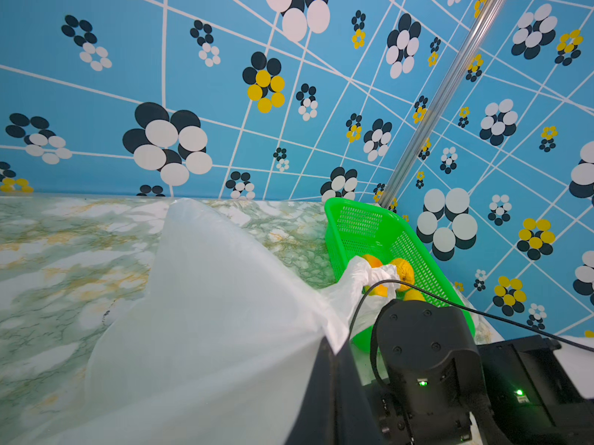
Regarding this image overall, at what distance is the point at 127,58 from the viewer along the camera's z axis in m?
0.453

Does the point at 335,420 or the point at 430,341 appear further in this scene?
the point at 430,341

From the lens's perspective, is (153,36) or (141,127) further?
(141,127)

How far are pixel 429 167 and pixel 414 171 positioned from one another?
59 millimetres

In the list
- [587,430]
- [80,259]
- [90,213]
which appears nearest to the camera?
[587,430]

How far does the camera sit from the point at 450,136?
738 millimetres

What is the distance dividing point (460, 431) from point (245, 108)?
60.1 cm

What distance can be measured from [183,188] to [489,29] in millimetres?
936

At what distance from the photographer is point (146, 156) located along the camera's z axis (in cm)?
56.3

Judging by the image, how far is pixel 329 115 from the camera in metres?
0.657

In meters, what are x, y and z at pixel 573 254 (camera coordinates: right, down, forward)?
(0.650, 0.073, 0.503)

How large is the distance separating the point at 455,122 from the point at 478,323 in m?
0.561

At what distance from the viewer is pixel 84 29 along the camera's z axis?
416 mm

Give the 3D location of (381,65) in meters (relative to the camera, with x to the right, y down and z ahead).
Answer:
(0.226, -0.393, 0.618)

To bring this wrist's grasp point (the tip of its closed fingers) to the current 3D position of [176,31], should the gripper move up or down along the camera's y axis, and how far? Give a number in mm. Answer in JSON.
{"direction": "up", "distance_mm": 356}

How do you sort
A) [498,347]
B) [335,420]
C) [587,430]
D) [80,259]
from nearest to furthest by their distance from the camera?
[335,420], [587,430], [498,347], [80,259]

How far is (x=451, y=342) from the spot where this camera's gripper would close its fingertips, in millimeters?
131

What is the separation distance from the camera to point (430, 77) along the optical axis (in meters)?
0.693

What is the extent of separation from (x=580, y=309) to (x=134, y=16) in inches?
41.00

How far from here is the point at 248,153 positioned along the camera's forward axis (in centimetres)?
64.3

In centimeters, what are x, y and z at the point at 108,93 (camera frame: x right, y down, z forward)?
(-32.3, -21.4, 47.6)

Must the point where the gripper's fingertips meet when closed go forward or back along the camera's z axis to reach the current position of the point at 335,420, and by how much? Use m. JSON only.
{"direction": "back", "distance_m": 0.032}

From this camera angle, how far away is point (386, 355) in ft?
0.608

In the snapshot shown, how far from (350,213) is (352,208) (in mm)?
17

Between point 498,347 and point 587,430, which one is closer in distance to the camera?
point 587,430

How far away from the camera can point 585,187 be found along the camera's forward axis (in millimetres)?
478

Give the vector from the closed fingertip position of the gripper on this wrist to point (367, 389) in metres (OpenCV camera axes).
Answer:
(0.055, 0.102, 0.142)
